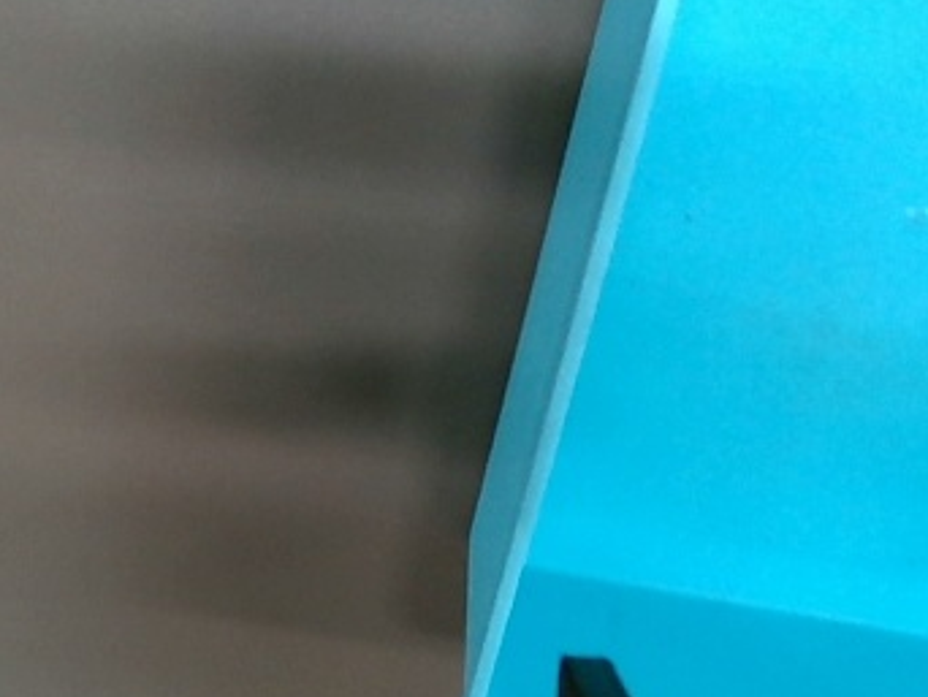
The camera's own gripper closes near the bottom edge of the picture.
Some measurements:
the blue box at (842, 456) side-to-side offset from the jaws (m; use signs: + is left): -0.188
